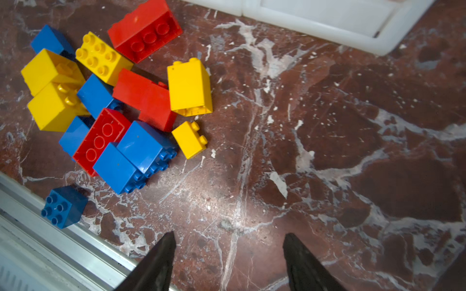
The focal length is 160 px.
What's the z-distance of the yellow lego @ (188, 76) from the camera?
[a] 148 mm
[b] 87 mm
[a] 148 mm
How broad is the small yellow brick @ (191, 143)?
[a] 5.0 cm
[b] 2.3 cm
[b] 2.3 cm
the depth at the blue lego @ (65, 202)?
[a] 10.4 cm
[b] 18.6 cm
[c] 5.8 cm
[b] 18.6 cm
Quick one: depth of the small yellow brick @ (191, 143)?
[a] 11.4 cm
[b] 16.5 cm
[b] 16.5 cm
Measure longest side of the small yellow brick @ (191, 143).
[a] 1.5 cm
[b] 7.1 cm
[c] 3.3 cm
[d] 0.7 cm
[c] 3.3 cm
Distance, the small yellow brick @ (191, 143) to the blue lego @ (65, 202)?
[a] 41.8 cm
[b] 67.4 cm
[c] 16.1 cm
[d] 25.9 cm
[c] 16.1 cm
